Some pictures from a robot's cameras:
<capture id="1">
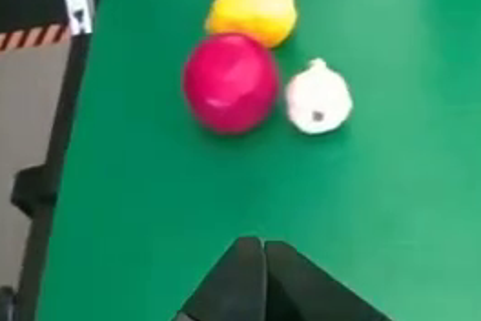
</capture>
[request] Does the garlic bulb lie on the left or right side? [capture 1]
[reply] right
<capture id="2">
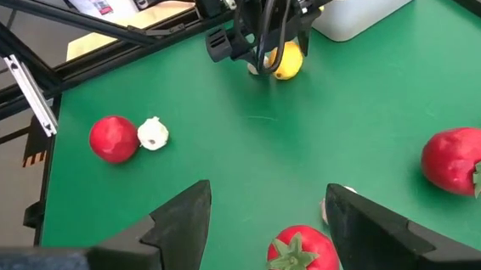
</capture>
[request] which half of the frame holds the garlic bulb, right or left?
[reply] left
